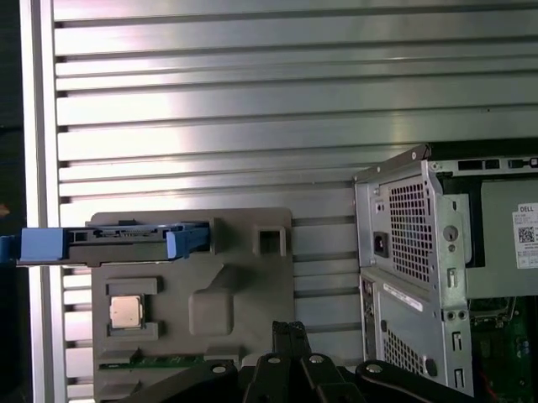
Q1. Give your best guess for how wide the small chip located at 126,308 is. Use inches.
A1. 1.3 inches

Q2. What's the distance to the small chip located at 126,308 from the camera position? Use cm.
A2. 34.2 centimeters

